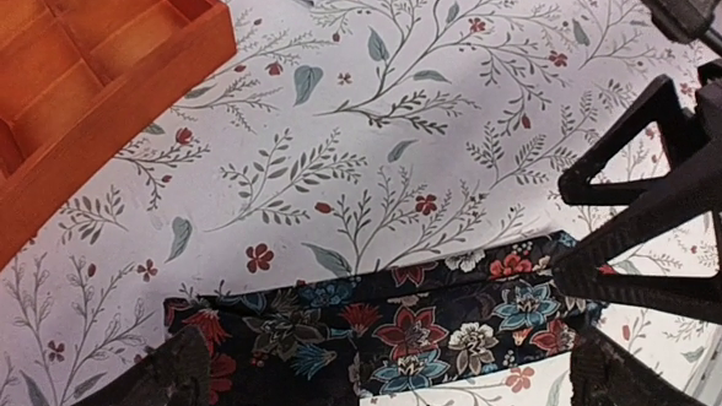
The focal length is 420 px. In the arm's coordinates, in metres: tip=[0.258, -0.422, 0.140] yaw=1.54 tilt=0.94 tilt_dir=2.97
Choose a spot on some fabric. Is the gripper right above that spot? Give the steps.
Fabric: at (298, 352)
Spot straight below the gripper: (352, 351)
Gap right in the image ~ -0.024 m
Gap up in the image ~ -0.002 m
Image right, in the arm's axes = (cos(yaw), sin(yaw)) = (cos(1.54), sin(1.54)) = (0.031, 1.000)
Image up, in the arm's axes = (-sin(yaw), cos(yaw)) = (-1.000, 0.031)
Move = gap right * image right + gap up * image up = -0.024 * (0.031, 1.000) + (-0.002) * (-1.000, 0.031) = (0.001, -0.024) m
New position = tip + move = (0.258, -0.422) + (0.001, -0.024) = (0.259, -0.446) m
Distance to move = sqrt(0.001**2 + (-0.024)**2) = 0.024 m
Lined up (within 0.02 m)? 0.024 >= 0.02, so no
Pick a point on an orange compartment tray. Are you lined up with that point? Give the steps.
Orange compartment tray: at (111, 32)
Spot straight below the gripper: (352, 351)
Gap right in the image ~ -0.193 m
Gap up in the image ~ 0.200 m
Image right, in the arm's axes = (cos(yaw), sin(yaw)) = (cos(1.54), sin(1.54)) = (0.031, 1.000)
Image up, in the arm's axes = (-sin(yaw), cos(yaw)) = (-1.000, 0.031)
Move = gap right * image right + gap up * image up = -0.193 * (0.031, 1.000) + 0.200 * (-1.000, 0.031) = (-0.206, -0.187) m
New position = tip + move = (0.258, -0.422) + (-0.206, -0.187) = (0.052, -0.609) m
Distance to move = sqrt((-0.206)**2 + (-0.187)**2) = 0.278 m
Lined up (within 0.02 m)? 0.278 >= 0.02, so no
